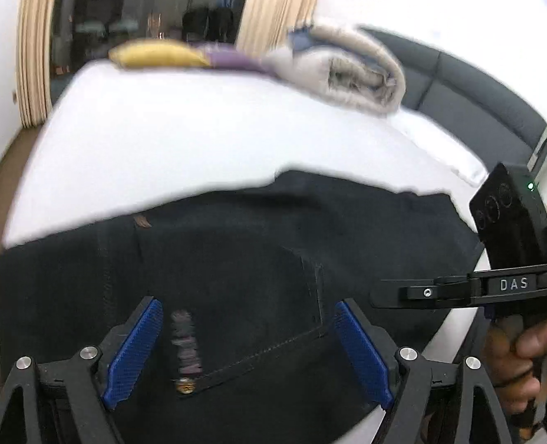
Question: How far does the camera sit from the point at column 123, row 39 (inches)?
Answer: 70.4 inches

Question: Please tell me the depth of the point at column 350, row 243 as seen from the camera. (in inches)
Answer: 11.3 inches

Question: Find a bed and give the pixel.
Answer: column 190, row 132

